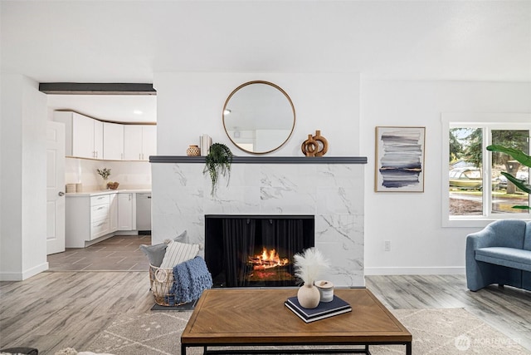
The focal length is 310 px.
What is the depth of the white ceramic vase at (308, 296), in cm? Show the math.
Endpoints: (305, 283), (305, 308)
Real size ≈ 14.4 cm
Size in pixels = 308 - 283 = 25 px
Distance = focal length · real size / size in pixels = 310 · 14.4 / 25 = 178.6 cm
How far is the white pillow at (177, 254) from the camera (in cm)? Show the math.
Endpoints: (160, 268), (199, 245)
Real size ≈ 44.2 cm
Size in pixels = √((199 - 160)² + (268 - 245)²) = 45 px
Distance = focal length · real size / size in pixels = 310 · 44.2 / 45 = 304.5 cm
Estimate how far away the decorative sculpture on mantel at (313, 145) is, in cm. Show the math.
Endpoints: (301, 144), (328, 144)
Real size ≈ 30.0 cm
Size in pixels = 328 - 301 = 27 px
Distance = focal length · real size / size in pixels = 310 · 30.0 / 27 = 344.4 cm
